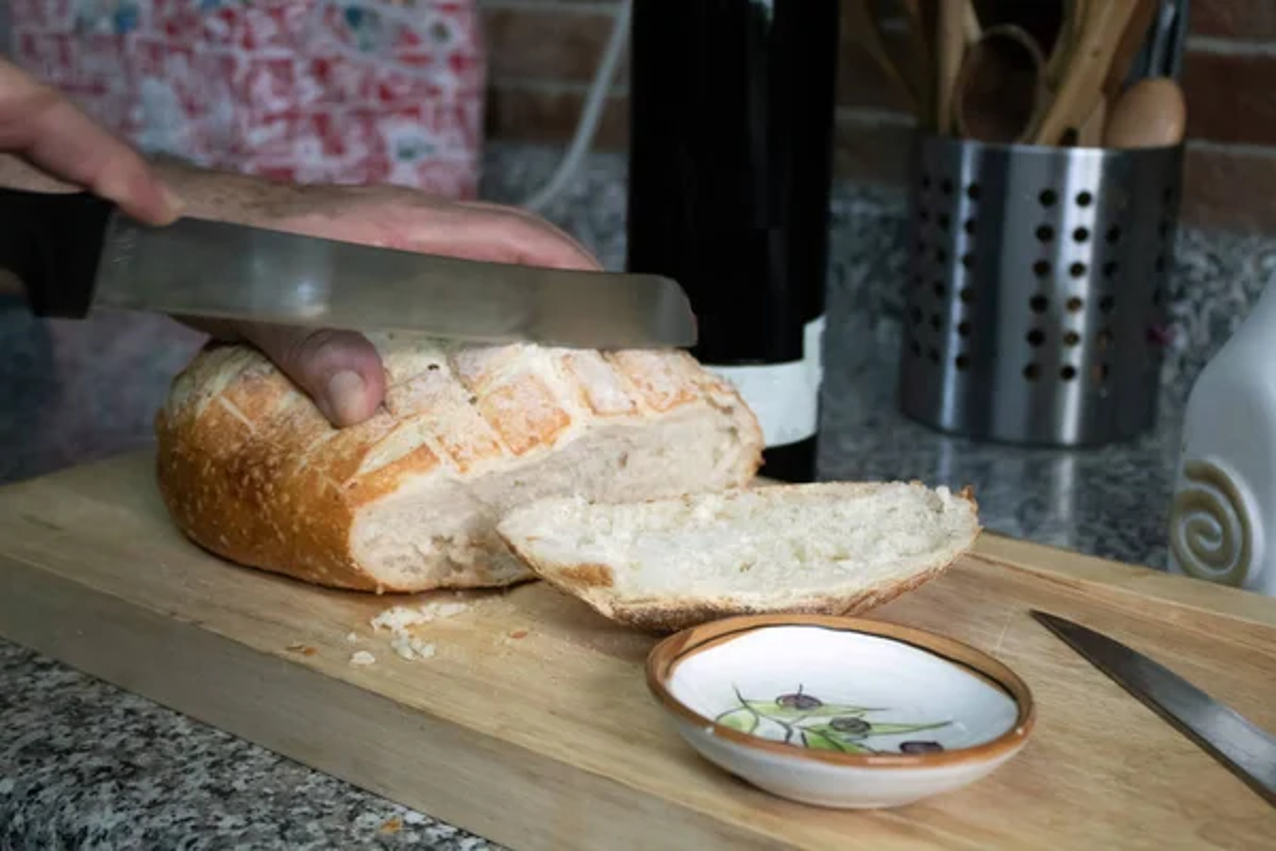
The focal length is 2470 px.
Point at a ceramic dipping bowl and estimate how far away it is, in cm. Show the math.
Location: (838, 709)
Edge pixels: (647, 683), (1030, 730)
Span in the image = sqrt((1030 - 647)^2 + (730 - 683)^2) = 386 px
Real span ≈ 10.8 cm
Distance = focal length * real span / span in the image = 2470 * 10.8 / 386 = 69.1 cm
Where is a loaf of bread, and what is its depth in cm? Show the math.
Location: (437, 454)
Edge pixels: (160, 484), (756, 424)
Span in the image = sqrt((756 - 160)^2 + (484 - 424)^2) = 599 px
Real span ≈ 19.7 cm
Distance = focal length * real span / span in the image = 2470 * 19.7 / 599 = 81.2 cm
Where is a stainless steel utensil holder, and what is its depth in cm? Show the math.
Location: (1036, 290)
Edge pixels: (1011, 441), (1062, 147)
Span in the image = sqrt((1062 - 1011)^2 + (441 - 147)^2) = 298 px
Real span ≈ 12.5 cm
Distance = focal length * real span / span in the image = 2470 * 12.5 / 298 = 103.6 cm
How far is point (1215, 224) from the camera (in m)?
1.089
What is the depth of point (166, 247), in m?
0.794
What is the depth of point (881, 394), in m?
1.152
